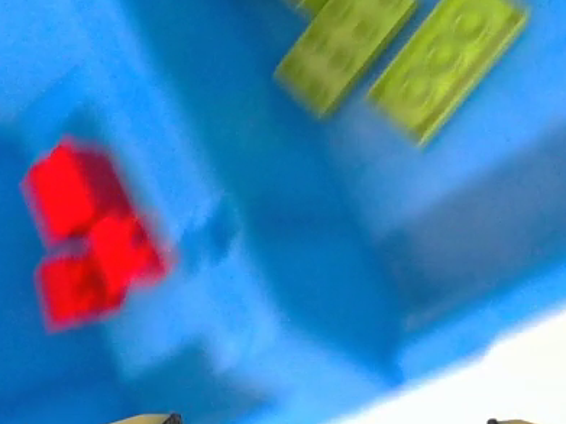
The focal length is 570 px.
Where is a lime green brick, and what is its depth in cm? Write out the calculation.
Pixel: (475, 23)
Edge pixels: (417, 30), (478, 81)
Size in the image = sqrt((478 - 417)**2 + (81 - 30)**2) = 80 px
Real size ~ 3.3 cm
Distance = focal length * real size / size in the image = 570 * 3.3 / 80 = 23.5 cm
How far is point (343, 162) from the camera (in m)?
0.255
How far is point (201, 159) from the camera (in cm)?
15.7
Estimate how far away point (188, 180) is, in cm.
15.8
